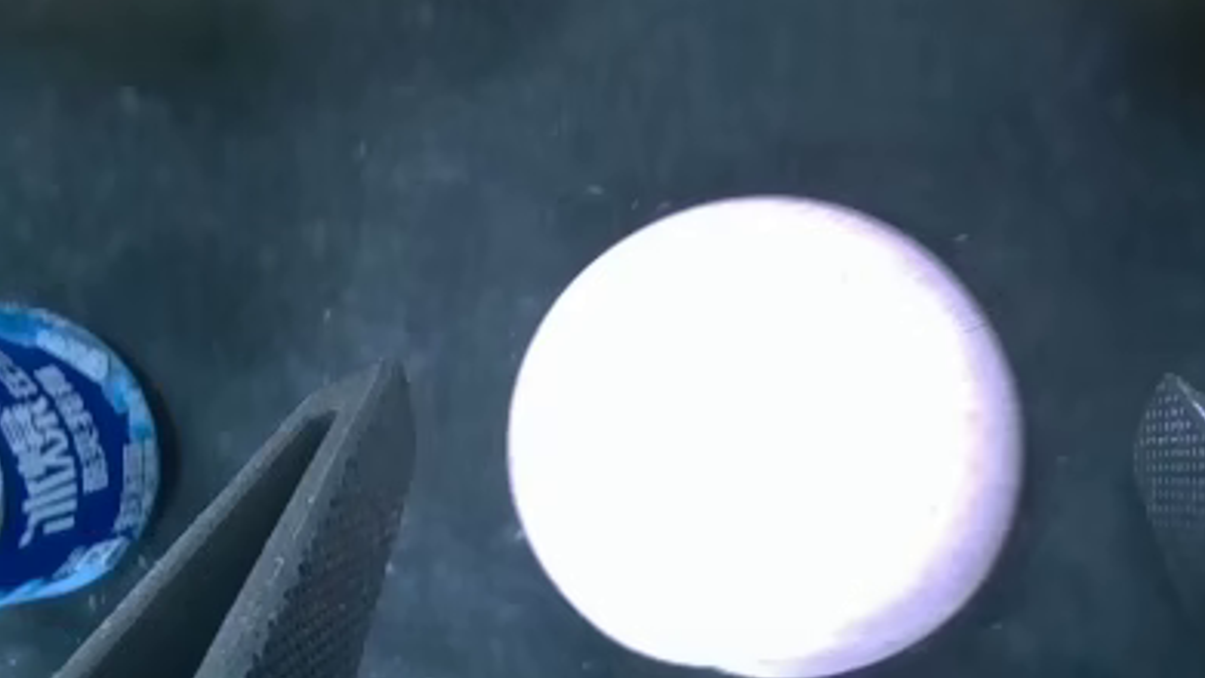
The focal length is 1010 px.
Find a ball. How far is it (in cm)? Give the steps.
Position in the image: (762, 417)
Edge pixels: (510, 437), (1021, 437)
Size in pixels = 1021 − 510 = 511 px
True size ≈ 6.4 cm
Distance from the camera = focal length × true size / size in pixels = 1010 × 6.4 / 511 = 12.6 cm
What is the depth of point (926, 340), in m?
0.118
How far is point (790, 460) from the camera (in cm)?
11.7
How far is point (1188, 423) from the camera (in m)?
0.114
